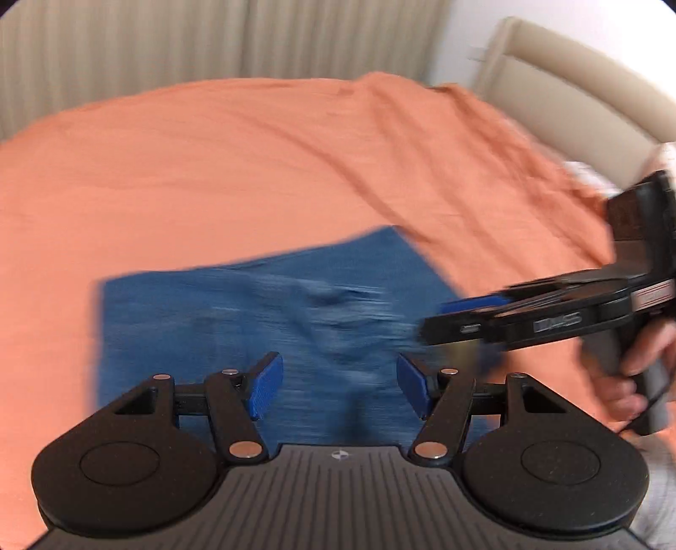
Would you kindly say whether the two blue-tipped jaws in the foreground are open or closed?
Open, with a gap between them
Which would the camera see as farther away: the beige headboard at 570,97 or the orange bedsheet at 211,169?
The beige headboard
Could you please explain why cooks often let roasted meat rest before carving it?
Resting helps the meat hold on to its juices, so less liquid runs out when it is carved.
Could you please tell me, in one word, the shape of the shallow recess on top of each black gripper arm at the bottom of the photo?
Circular
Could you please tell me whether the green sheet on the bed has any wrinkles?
The sheet on the bed is actually orange rather than green, and it does have wrinkles.
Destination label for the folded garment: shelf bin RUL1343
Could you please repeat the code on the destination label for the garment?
It is RUL1343.
point 573,334 further than 6 centimetres from cam
Return a boolean.
True
